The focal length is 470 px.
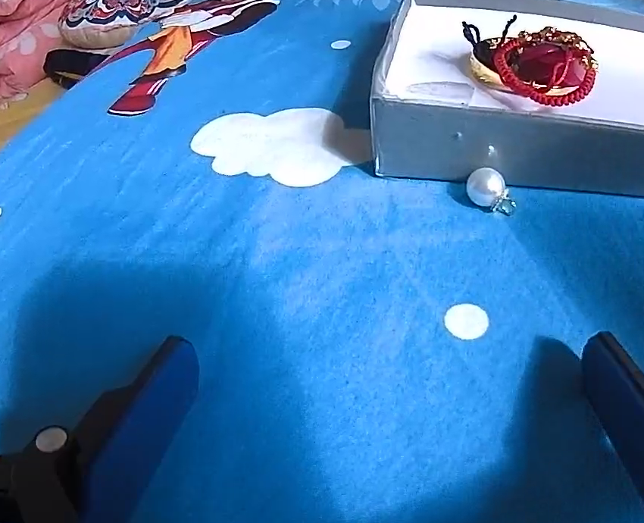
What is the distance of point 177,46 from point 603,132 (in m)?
0.295

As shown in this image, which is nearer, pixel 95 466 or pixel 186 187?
pixel 95 466

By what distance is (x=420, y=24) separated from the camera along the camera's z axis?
0.259m

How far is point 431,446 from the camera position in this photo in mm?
105

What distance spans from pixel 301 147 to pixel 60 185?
0.120 m

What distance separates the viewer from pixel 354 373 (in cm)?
12.2

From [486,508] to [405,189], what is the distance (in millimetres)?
116

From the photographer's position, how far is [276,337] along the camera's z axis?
0.133m

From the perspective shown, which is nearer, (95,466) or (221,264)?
(95,466)

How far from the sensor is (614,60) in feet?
0.764

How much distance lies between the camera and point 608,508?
3.32 inches

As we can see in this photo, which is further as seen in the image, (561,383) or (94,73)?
(94,73)

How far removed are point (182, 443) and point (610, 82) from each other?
0.270 metres

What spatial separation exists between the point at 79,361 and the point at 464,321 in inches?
4.65

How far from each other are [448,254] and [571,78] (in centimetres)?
12.2

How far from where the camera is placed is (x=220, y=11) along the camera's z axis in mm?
352

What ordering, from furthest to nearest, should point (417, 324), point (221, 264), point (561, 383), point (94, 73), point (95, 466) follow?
point (94, 73) → point (221, 264) → point (417, 324) → point (561, 383) → point (95, 466)

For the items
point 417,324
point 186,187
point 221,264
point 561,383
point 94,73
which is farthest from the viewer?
point 94,73

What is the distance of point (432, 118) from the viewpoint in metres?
0.152

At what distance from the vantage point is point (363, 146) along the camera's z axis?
194 mm

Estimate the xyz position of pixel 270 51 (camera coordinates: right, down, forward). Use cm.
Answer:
(-3.7, -13.5, 28.3)

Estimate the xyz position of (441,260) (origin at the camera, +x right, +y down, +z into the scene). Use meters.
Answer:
(0.038, 0.000, 0.145)

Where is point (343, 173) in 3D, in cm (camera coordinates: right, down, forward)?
(0.8, -3.4, 18.2)
